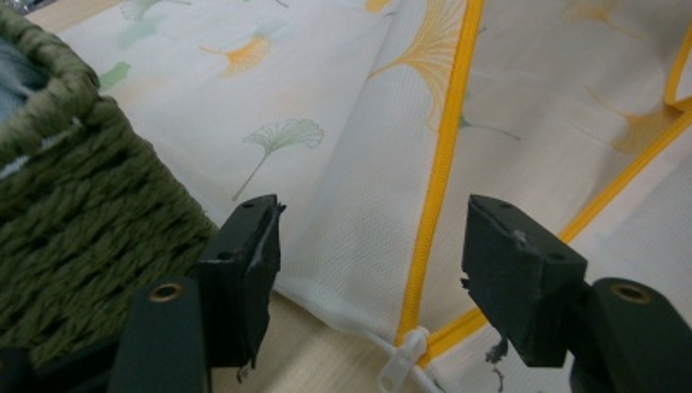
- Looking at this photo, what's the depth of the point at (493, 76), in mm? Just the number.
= 246
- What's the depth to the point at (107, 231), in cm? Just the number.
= 9.6
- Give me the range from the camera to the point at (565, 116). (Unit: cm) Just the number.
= 22.1
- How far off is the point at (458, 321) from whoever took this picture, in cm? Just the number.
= 15.5
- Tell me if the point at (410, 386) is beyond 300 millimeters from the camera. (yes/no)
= No.
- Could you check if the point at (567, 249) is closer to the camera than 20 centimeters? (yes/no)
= Yes.
